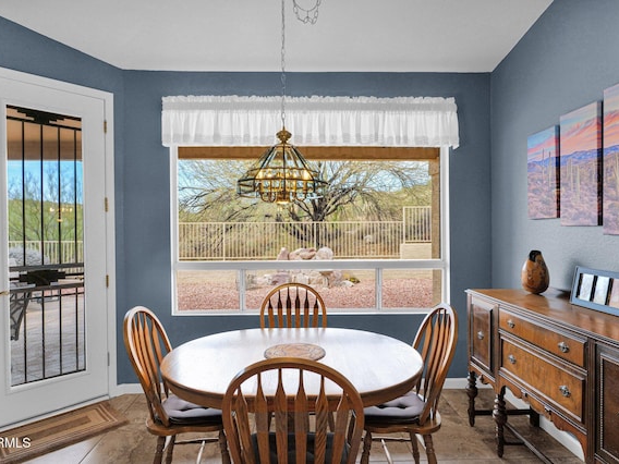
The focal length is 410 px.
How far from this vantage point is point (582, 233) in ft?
7.70

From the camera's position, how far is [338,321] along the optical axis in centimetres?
338

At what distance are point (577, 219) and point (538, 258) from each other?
0.30m

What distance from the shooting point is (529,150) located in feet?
9.35

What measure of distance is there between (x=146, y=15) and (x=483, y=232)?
3011mm

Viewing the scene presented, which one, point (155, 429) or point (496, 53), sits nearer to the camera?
point (155, 429)

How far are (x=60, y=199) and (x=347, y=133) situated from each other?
87.8 inches

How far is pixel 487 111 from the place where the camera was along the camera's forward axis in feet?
11.3

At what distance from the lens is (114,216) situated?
3224 millimetres

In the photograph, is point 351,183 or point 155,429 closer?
point 155,429

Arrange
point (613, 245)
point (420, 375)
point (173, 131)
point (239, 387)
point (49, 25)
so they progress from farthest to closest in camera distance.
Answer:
point (173, 131) → point (49, 25) → point (613, 245) → point (420, 375) → point (239, 387)

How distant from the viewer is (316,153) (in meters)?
3.46

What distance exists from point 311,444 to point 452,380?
2.18 m

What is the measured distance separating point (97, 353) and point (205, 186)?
1556mm

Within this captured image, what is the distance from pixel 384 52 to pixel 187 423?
2.79m

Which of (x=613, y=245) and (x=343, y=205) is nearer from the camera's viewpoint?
(x=613, y=245)

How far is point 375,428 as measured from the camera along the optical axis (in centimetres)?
185

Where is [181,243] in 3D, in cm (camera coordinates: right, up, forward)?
(-109, -10, 343)

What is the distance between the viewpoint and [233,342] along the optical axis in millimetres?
2169

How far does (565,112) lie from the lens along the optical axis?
2496 mm

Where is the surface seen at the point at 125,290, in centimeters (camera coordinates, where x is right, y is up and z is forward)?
(-152, -48, 332)

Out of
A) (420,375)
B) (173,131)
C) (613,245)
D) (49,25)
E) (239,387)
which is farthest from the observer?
(173,131)

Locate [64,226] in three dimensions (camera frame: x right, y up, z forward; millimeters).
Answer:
(-1785, 44, 2922)
